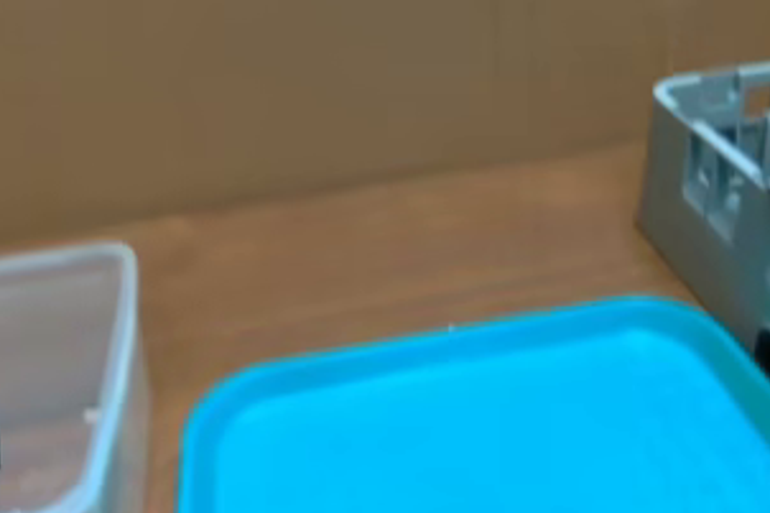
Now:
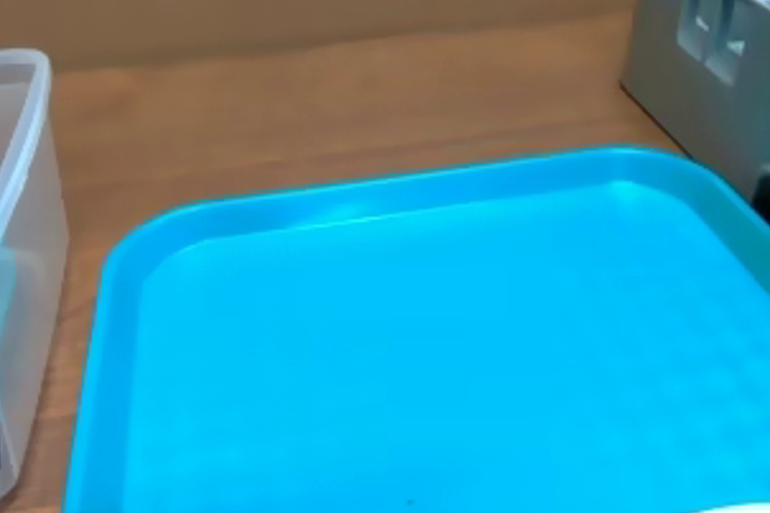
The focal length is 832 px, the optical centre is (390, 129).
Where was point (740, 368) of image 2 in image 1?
out of view
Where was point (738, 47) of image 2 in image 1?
[734, 205]
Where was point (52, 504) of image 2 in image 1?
out of view
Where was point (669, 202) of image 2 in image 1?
[681, 351]
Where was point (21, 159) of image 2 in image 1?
[123, 363]
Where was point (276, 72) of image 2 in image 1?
[323, 218]
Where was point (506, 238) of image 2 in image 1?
[534, 392]
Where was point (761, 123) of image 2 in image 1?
[758, 281]
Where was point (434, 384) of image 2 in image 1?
out of view
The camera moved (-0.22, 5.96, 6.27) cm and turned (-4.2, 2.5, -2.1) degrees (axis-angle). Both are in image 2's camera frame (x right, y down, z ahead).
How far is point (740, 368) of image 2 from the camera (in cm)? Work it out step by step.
In image 1: out of view, so can't triangulate
Depth by eye ≈ 32.4 cm
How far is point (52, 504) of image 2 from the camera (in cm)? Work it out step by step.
In image 1: out of view, so can't triangulate
Depth by eye ≈ 28.5 cm
